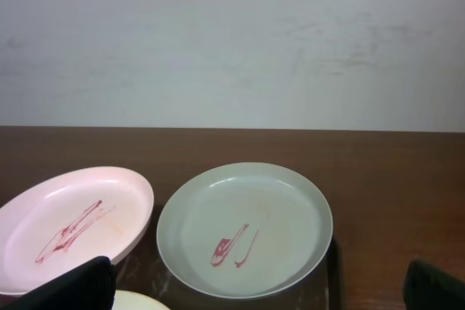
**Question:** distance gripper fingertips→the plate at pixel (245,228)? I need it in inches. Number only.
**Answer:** 10.3

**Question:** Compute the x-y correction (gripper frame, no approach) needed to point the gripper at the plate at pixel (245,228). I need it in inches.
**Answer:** left 0.6, down 5.7

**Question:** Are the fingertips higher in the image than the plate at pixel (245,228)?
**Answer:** no

